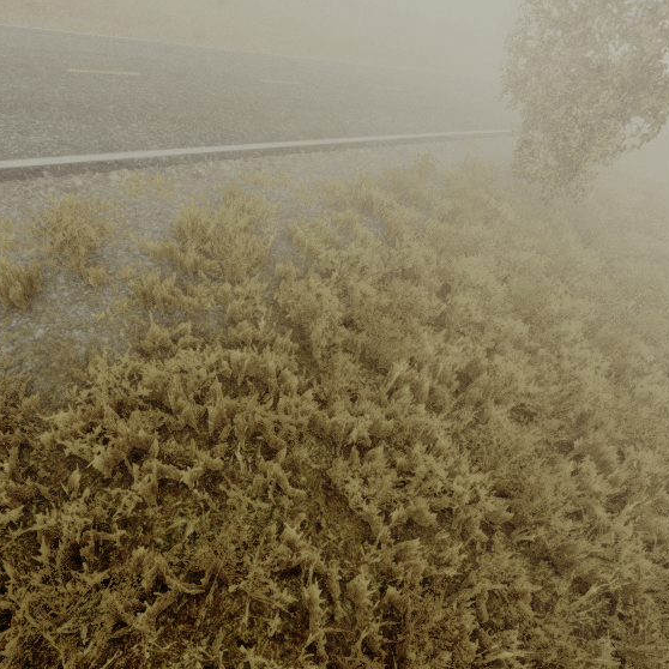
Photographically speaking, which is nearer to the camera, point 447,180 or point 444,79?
point 447,180

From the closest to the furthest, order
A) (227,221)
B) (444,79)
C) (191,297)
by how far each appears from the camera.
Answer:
(191,297)
(227,221)
(444,79)

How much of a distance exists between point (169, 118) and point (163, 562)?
801 cm

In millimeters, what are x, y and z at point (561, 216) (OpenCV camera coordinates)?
(5042, -2623, 8835)

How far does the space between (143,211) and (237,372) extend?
10.3ft

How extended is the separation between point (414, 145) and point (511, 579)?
35.7 ft

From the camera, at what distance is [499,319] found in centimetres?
549

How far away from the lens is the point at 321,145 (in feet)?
29.4

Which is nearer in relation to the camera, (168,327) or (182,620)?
(182,620)

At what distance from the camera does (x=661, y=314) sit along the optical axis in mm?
7182

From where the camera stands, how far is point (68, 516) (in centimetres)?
242

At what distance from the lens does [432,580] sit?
319 cm

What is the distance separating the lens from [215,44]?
13.9 m

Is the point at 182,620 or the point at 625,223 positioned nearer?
the point at 182,620

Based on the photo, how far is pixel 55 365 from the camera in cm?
352

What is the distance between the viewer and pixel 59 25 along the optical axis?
35.8ft

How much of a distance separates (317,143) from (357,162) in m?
1.04

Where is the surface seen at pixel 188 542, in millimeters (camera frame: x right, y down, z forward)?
(-1139, 1619, 2903)

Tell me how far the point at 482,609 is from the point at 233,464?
2347 millimetres

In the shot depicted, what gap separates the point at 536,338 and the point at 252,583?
4.88 meters

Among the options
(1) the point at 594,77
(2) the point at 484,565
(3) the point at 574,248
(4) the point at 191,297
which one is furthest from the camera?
(1) the point at 594,77

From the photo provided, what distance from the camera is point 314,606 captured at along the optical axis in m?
2.72

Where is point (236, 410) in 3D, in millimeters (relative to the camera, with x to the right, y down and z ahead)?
(-931, 722, 3571)
